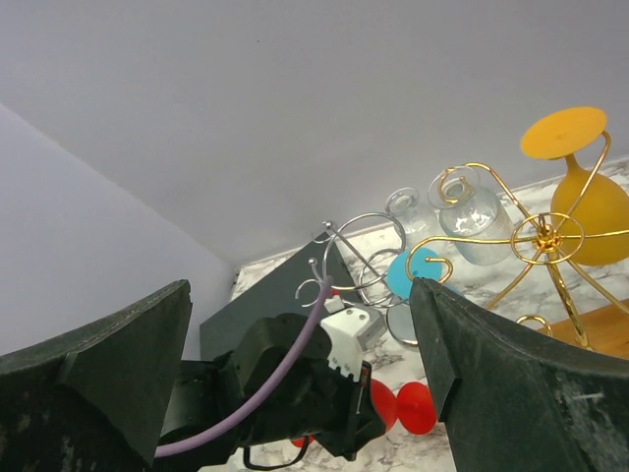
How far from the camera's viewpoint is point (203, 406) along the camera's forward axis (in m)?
0.313

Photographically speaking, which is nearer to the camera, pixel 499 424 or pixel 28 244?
pixel 499 424

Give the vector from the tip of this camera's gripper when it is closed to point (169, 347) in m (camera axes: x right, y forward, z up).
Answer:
(-0.043, -0.023, -0.016)

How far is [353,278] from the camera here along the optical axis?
891 millimetres

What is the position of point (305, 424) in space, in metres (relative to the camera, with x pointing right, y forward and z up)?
(-0.012, 0.360, -0.174)

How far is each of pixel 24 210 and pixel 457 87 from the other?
0.883m

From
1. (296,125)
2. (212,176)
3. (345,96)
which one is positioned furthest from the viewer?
(212,176)

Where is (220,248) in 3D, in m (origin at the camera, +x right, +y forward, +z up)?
(-0.291, 1.156, -0.028)

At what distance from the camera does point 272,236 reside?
106.4cm

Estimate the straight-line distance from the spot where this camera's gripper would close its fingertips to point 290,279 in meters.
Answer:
0.806

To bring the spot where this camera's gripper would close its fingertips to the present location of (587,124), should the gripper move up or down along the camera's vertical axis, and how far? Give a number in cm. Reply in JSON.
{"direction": "up", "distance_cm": 12.9}

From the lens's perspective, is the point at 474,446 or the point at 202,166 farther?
the point at 202,166

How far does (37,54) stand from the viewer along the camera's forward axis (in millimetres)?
708

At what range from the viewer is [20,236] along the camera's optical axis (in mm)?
778

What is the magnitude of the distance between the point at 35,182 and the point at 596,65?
1071mm

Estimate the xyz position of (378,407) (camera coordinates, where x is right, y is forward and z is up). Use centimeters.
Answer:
(7.6, 47.7, -21.0)

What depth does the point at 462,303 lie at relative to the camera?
0.112 metres

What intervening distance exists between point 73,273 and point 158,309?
0.880 m

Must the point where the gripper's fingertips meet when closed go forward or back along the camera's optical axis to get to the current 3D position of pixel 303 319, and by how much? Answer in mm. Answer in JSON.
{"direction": "forward", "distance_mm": 199}

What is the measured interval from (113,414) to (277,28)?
640 mm

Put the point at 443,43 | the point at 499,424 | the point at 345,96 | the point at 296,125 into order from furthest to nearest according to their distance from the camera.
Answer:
the point at 296,125 → the point at 345,96 → the point at 443,43 → the point at 499,424

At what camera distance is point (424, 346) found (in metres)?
0.142

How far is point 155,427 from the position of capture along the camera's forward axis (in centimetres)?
11.5

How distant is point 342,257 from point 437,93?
0.443 meters

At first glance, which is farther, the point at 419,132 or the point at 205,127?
the point at 205,127

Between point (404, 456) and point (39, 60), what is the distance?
0.956 metres

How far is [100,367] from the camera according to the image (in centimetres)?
8.7
